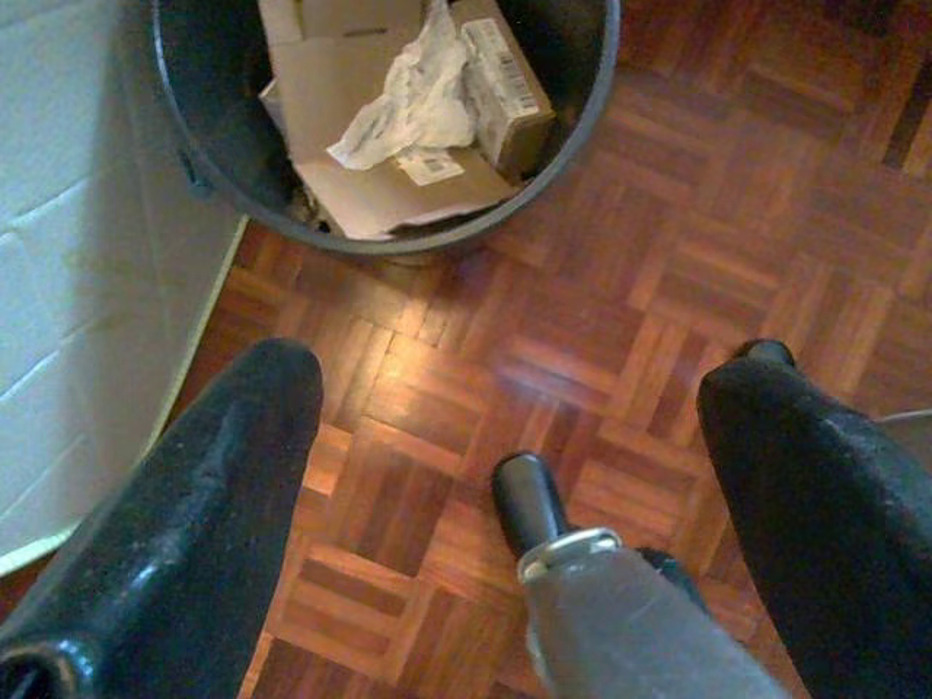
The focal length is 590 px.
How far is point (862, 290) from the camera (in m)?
0.65
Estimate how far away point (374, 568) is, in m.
0.64
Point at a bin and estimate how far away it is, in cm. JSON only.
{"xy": [235, 124], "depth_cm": 44.4}
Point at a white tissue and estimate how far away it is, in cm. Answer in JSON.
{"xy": [418, 109], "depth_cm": 50.4}
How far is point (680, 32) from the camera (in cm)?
65.2
